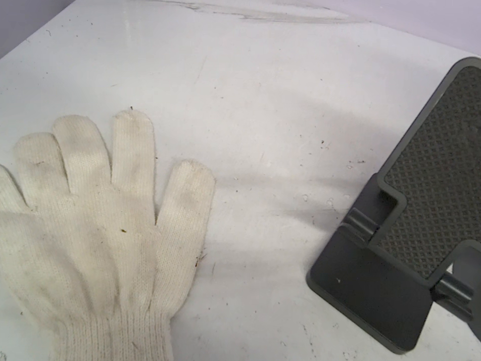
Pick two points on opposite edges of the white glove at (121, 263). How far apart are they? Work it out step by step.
Real size ~ 11.3 cm
Opposite edges: (13, 295), (204, 240)
Size in the image = sqrt((204 - 13)**2 + (295 - 240)**2) = 199 px
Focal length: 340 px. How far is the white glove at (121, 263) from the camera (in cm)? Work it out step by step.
Depth = focal length * real size / size in the image = 340 * 11.3 / 199 = 19.3 cm
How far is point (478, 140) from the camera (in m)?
0.15
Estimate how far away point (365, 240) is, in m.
0.17
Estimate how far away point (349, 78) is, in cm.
34.3
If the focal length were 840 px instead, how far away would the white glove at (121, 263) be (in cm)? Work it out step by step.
Depth = focal length * real size / size in the image = 840 * 11.3 / 199 = 47.7 cm
